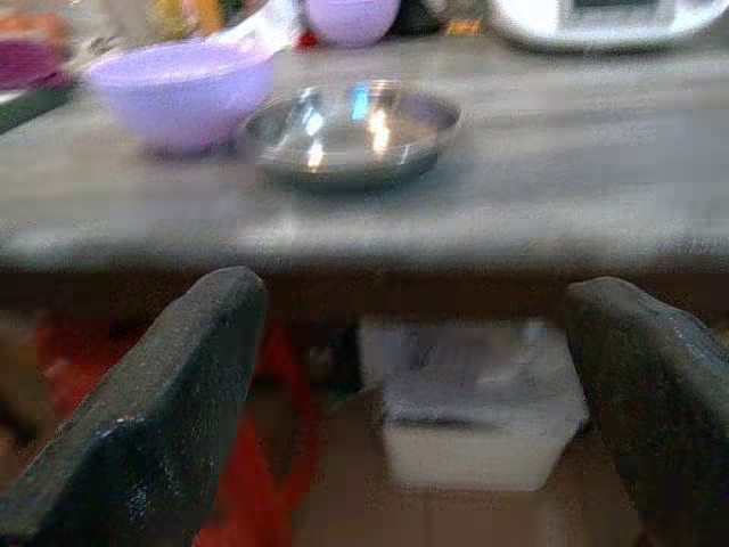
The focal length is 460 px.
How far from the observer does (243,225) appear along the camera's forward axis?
0.258 metres

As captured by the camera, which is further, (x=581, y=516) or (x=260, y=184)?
(x=581, y=516)

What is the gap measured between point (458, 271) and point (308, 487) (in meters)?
0.762

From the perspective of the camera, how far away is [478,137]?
0.340 metres

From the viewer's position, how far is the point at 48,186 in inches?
12.39

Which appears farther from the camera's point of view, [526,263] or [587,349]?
[526,263]

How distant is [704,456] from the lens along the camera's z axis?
6.1 cm

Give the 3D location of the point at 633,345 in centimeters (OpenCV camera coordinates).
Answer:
(4.5, 1.3, 7.6)

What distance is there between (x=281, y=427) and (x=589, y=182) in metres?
0.741

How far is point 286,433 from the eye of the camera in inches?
33.48

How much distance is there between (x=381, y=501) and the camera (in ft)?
2.779

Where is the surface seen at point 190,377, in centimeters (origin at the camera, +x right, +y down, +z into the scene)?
(-2.5, 1.6, 6.6)

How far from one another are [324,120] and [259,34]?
40.7cm

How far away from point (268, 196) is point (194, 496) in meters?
0.231

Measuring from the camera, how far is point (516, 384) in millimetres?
739

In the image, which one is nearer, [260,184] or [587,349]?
[587,349]

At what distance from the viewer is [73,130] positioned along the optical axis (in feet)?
1.360

